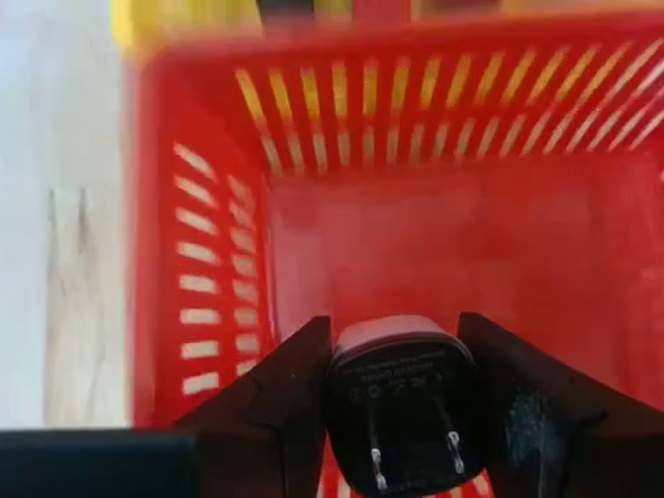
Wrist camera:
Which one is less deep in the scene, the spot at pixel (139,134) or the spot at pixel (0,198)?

The spot at pixel (139,134)

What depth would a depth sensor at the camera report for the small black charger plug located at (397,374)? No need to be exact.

Around 8 cm

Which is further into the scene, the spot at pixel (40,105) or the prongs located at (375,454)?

The spot at pixel (40,105)

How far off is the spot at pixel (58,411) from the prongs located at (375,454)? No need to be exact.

Around 11 cm

